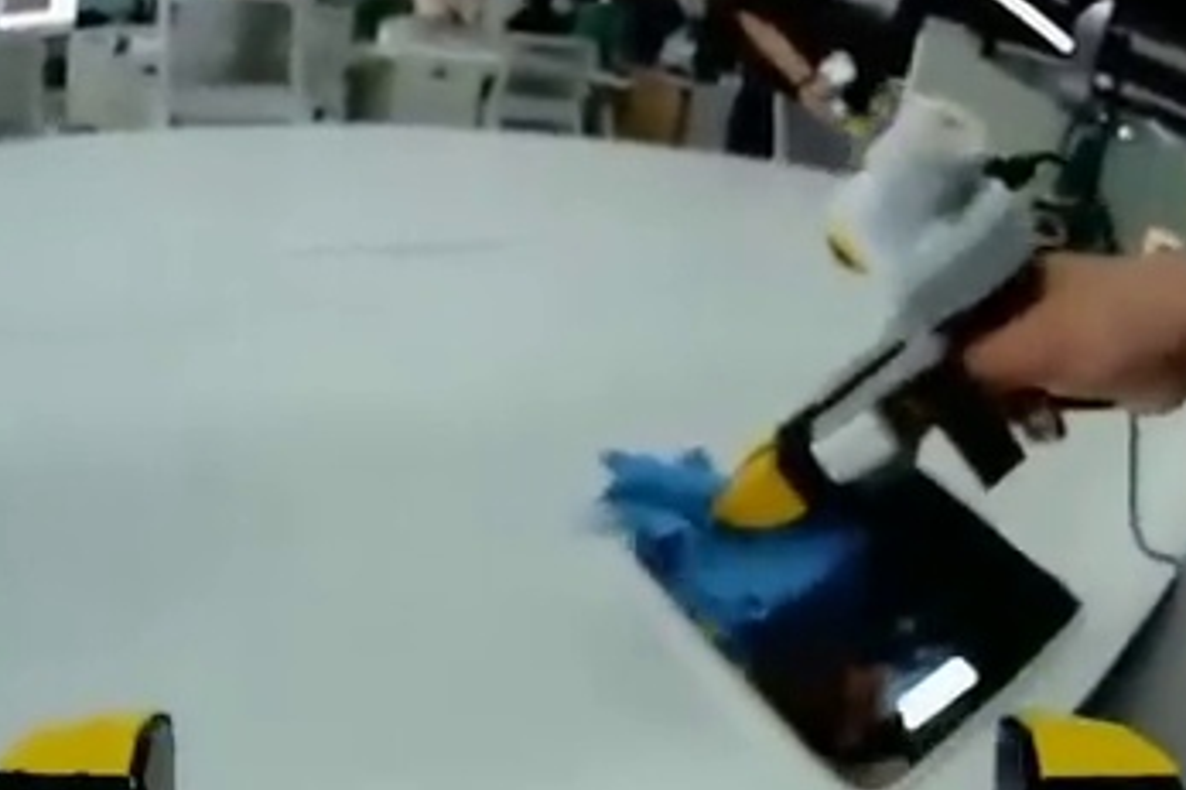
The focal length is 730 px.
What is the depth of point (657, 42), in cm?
346.8
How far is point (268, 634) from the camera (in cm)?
24.8
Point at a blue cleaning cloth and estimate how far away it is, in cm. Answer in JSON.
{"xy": [736, 576], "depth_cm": 30.3}
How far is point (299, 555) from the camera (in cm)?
28.8
